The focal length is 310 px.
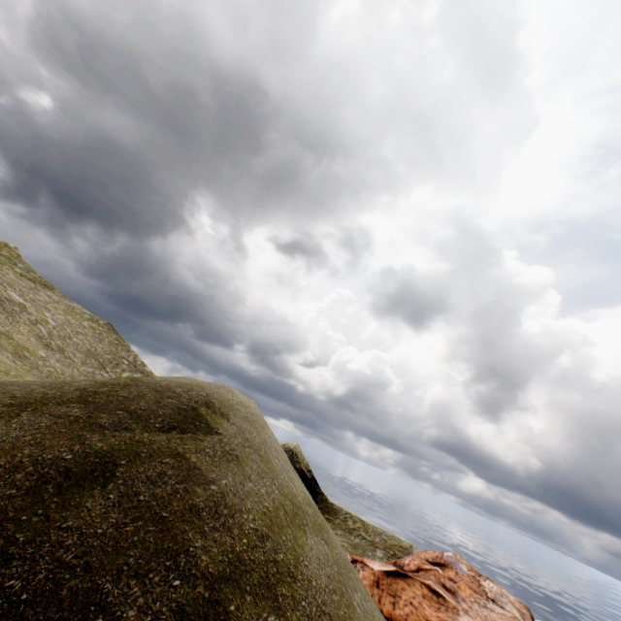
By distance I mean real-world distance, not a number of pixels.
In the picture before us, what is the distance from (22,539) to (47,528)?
26cm

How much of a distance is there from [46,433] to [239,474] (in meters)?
3.90

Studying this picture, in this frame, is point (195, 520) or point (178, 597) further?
point (195, 520)

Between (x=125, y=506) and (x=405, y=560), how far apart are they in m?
17.4

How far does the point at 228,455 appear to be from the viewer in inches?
279

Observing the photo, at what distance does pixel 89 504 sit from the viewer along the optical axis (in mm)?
4941

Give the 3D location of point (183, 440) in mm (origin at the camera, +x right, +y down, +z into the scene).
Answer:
(-2826, 2891, 6930)

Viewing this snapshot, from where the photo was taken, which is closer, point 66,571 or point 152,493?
point 66,571

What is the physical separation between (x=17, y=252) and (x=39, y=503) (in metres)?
69.4

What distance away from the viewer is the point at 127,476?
556 cm

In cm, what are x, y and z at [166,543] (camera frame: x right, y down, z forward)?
(-220, 357, 475)

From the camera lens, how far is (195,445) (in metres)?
6.83

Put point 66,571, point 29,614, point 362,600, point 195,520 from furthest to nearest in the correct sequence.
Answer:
point 362,600 → point 195,520 → point 66,571 → point 29,614

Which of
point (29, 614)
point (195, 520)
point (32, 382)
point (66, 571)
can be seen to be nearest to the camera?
point (29, 614)

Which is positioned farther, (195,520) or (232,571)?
(195,520)

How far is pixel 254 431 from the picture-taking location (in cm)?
895

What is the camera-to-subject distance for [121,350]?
122 ft

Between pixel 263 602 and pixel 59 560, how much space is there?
2970mm

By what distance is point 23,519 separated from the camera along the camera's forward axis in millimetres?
4492

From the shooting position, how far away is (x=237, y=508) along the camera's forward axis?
232 inches

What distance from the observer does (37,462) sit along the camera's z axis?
17.7ft

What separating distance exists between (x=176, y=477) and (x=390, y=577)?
12.9 meters

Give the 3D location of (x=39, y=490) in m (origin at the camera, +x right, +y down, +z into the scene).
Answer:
(-4.34, 2.88, 4.96)
